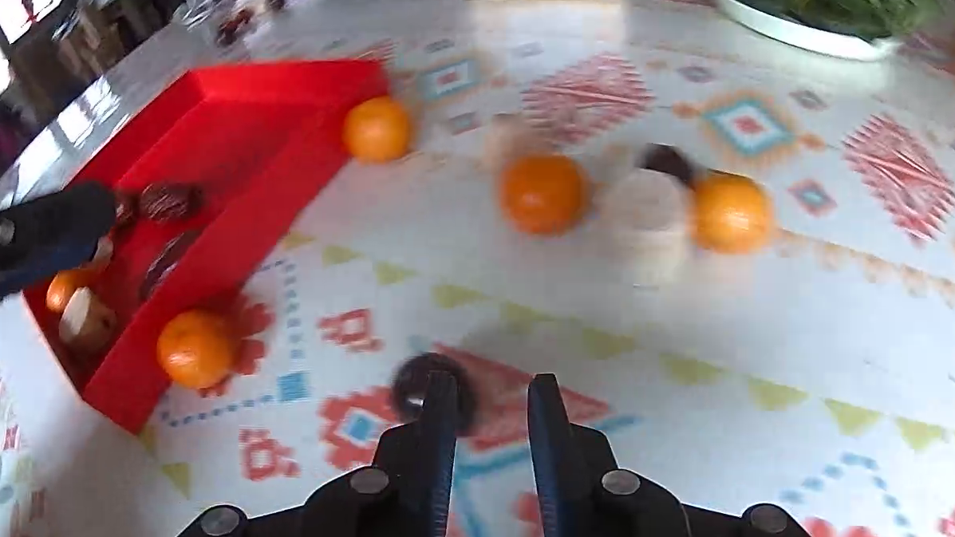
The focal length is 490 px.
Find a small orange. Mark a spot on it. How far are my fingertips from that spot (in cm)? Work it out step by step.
Where the fingertips would meet: at (489, 394), depth ≈ 12.9 cm
Small orange: at (543, 189), depth ≈ 18.2 cm
Ahead = object depth - fingertip depth = 18.2 - 12.9 = 5.3 cm
Right of the fingertips ≈ 2.1 cm
Down from the fingertips ≈ -6.3 cm
Distance = √(ahead² + right² + down²) = √(5.3² + 2.1² + (-6.3)²) = 8.5 cm
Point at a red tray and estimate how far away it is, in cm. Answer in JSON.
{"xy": [255, 135], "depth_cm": 30.4}
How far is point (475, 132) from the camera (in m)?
0.26
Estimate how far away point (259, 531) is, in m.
0.06
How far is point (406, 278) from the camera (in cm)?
20.0
